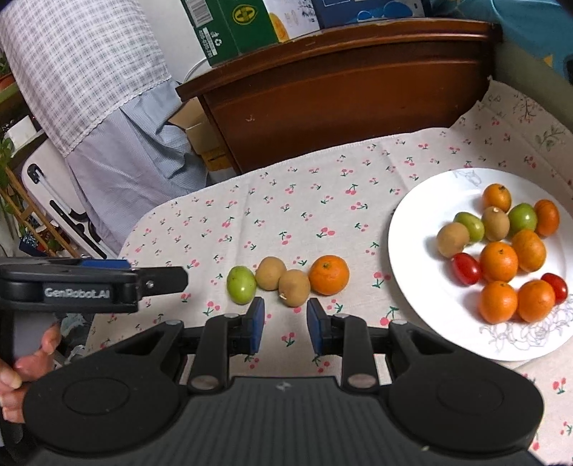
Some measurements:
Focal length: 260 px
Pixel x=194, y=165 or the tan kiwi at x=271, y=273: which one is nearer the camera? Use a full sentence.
Of pixel x=194, y=165 and the tan kiwi at x=271, y=273, the one in front from the camera's view is the tan kiwi at x=271, y=273.
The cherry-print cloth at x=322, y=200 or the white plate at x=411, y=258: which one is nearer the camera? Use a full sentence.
Of the cherry-print cloth at x=322, y=200 and the white plate at x=411, y=258, the one in front from the camera's view is the white plate.
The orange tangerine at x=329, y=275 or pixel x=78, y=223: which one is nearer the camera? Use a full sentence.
Of the orange tangerine at x=329, y=275 and pixel x=78, y=223, the one in front from the camera's view is the orange tangerine at x=329, y=275.
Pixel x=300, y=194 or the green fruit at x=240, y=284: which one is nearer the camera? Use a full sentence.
Of pixel x=300, y=194 and the green fruit at x=240, y=284, the one in front from the camera's view is the green fruit at x=240, y=284.
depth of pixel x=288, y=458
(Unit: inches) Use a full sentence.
Seen from the camera, pixel x=288, y=458 lies at a depth of 1.4 in.
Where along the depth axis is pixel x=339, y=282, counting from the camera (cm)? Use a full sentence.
The distance between the lens and pixel x=339, y=282 is 20.1 cm.
